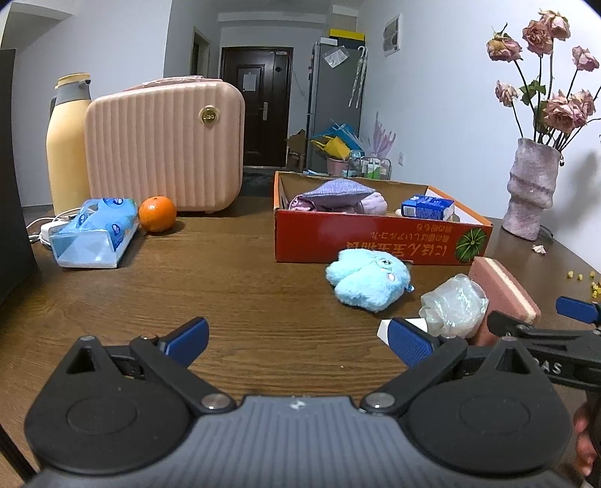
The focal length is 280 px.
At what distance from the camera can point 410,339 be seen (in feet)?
0.38

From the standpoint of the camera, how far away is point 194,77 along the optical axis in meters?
0.44

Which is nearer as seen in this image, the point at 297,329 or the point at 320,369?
the point at 320,369

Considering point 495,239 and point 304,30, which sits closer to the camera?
point 495,239

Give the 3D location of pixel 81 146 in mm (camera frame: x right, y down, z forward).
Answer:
(-439, -210, 411)

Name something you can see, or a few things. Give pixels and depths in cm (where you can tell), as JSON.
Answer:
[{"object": "pink ribbed case", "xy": [165, 143], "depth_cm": 41.2}, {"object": "clear crinkled bag", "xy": [455, 310]}, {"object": "blue tissue pack", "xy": [96, 233], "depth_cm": 28.4}, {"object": "light blue plush toy", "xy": [370, 280], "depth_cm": 27.6}, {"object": "red cardboard box", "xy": [376, 240], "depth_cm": 35.2}, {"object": "blue carton", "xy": [426, 207], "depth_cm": 39.8}]

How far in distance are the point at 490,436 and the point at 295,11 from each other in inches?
193.40

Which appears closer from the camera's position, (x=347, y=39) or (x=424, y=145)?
(x=424, y=145)

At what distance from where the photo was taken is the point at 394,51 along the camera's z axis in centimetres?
173.1

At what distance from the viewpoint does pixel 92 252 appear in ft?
0.96

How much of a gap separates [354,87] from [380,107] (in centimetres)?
68.6

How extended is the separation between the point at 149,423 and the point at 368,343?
0.724 feet

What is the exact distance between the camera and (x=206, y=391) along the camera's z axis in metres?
0.06

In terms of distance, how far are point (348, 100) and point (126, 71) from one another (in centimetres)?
235.4

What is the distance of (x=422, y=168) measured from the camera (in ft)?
5.04

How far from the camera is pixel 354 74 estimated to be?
2.56 m

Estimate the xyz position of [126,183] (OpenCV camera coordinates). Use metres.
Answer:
(-0.316, -0.122, 0.433)

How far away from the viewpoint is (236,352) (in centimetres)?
22.1
